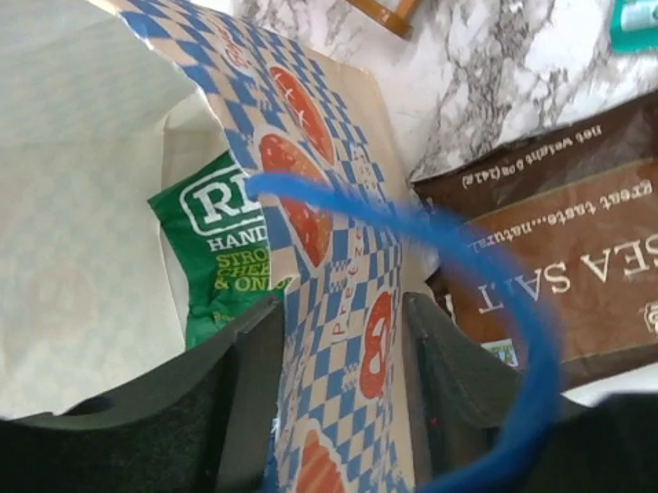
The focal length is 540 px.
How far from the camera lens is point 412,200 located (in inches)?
15.58

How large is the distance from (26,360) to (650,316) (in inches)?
15.23

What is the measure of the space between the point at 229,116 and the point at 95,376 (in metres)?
0.29

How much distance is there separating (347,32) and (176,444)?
0.41 metres

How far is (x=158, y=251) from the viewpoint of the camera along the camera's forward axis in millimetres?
436

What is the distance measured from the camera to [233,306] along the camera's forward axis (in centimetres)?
43.1

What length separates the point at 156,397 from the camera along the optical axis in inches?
3.16

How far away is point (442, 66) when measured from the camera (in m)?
0.39

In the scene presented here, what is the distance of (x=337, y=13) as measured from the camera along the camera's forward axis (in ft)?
1.42

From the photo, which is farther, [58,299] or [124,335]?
[124,335]

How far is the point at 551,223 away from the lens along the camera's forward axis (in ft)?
1.03

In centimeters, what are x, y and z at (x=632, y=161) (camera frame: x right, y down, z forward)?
(17.2, -4.8, 29.2)

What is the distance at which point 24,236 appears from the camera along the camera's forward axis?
14.01 inches

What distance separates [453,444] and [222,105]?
0.14m

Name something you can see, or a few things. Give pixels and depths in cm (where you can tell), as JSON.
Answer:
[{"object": "blue-checked paper bag", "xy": [325, 328]}, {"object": "green multipack", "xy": [219, 238], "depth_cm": 43.3}]

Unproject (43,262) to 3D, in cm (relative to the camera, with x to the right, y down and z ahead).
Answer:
(-19.0, 1.0, 37.2)

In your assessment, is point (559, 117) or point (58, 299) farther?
point (58, 299)
